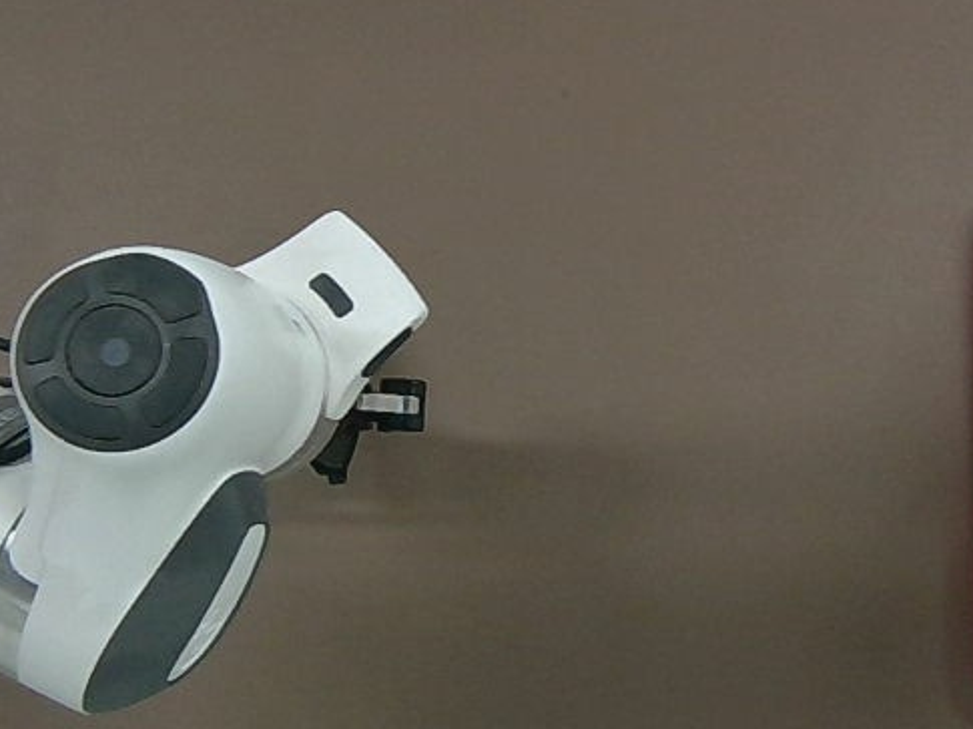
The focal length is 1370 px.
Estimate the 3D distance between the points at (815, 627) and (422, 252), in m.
0.34
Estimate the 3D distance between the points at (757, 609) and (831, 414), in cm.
12.9
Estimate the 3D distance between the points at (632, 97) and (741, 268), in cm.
13.0
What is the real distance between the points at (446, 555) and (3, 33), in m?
0.44
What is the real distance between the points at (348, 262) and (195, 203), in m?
0.31
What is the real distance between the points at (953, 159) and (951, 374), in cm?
13.9
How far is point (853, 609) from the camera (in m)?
0.84
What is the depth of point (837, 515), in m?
0.85
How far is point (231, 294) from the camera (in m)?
0.48
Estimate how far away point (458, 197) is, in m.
0.88
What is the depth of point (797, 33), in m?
0.88
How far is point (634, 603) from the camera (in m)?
0.84
